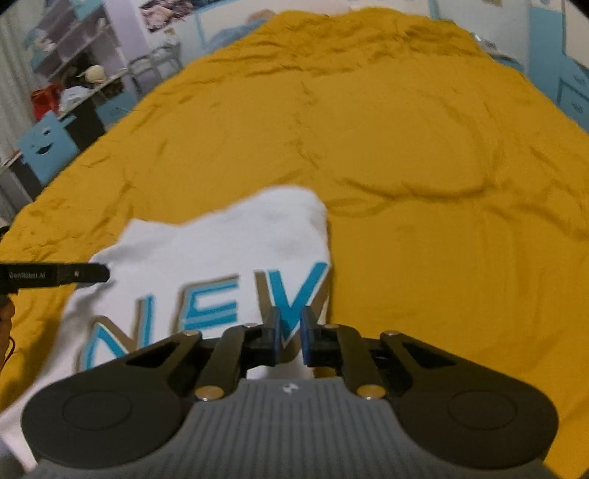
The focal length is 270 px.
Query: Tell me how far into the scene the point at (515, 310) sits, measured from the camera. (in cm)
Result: 15.1 centimeters
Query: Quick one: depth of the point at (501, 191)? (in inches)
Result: 9.1 inches
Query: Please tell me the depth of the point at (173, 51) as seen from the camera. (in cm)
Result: 145.6 centimeters
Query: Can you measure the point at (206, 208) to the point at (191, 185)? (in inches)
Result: 3.0 inches
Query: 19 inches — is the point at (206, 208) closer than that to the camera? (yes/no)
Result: Yes
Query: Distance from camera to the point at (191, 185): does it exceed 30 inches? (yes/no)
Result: No
